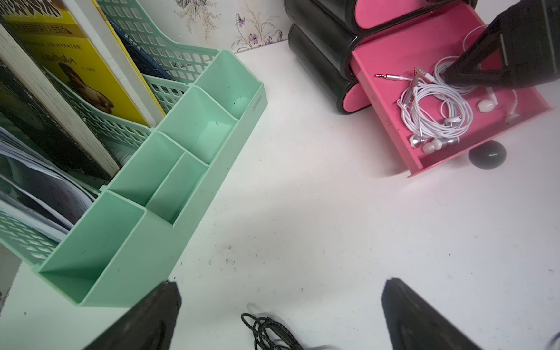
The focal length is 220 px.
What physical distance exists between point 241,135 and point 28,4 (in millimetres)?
263

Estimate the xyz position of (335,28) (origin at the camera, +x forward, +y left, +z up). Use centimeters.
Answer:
(26.5, -7.0, 17.1)

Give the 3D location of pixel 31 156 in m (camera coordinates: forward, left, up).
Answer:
(0.177, 0.202, 0.014)

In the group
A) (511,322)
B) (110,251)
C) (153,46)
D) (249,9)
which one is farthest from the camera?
(249,9)

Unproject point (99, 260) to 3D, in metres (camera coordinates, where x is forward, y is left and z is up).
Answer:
(0.238, 0.195, -0.086)

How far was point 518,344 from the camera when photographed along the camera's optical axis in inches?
7.67

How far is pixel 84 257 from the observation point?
8.80 inches

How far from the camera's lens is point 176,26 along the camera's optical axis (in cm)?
43.9

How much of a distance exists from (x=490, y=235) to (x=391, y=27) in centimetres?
25.2

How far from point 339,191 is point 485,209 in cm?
16.4

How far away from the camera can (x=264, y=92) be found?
0.363 meters

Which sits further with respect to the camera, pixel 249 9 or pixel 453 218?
pixel 249 9

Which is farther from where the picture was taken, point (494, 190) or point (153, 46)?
point (153, 46)

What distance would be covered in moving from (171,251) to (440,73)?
384 mm

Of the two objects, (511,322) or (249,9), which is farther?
(249,9)

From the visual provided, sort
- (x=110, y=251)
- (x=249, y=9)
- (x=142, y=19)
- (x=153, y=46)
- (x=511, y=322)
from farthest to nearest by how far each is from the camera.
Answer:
1. (x=249, y=9)
2. (x=153, y=46)
3. (x=142, y=19)
4. (x=110, y=251)
5. (x=511, y=322)

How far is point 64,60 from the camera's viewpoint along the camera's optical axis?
0.284m

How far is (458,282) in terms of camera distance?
0.222 meters

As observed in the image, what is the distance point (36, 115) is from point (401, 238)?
456 mm

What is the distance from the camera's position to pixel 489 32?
0.674ft

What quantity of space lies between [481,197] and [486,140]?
0.064m

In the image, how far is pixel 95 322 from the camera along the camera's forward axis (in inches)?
9.88

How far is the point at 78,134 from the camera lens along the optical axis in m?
0.282
